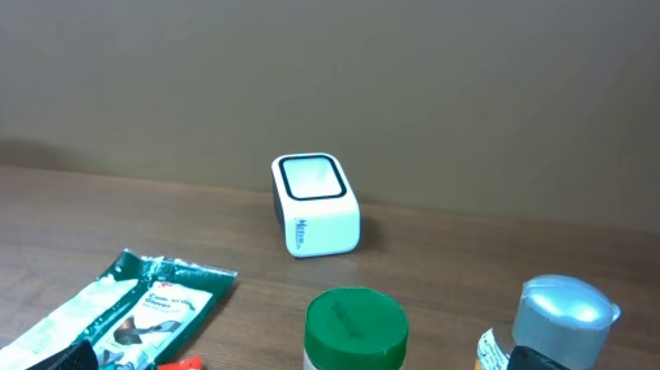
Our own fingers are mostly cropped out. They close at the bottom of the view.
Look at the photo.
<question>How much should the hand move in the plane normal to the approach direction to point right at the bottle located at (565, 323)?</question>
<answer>It's 10.6 cm right and 4.0 cm down in the gripper's frame.</answer>
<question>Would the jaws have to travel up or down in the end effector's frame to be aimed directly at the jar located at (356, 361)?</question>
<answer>For pointing at the jar located at (356, 361), the required vertical shift in the gripper's own frame is down.</answer>
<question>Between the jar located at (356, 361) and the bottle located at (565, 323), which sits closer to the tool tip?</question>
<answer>The bottle is closer.</answer>
